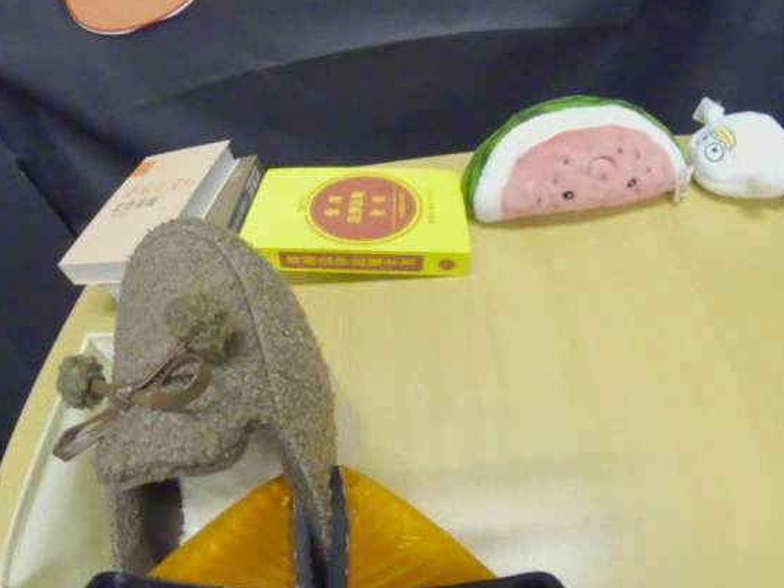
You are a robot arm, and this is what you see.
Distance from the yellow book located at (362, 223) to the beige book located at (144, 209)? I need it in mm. Estimated: 286 mm.
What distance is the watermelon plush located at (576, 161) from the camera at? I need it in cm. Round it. About 47 cm.
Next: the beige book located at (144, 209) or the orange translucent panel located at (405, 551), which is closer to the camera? Pretty sure it's the orange translucent panel.
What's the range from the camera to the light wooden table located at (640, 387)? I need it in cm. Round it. That's 35 cm.
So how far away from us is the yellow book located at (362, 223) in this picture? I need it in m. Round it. It's about 0.52 m away.
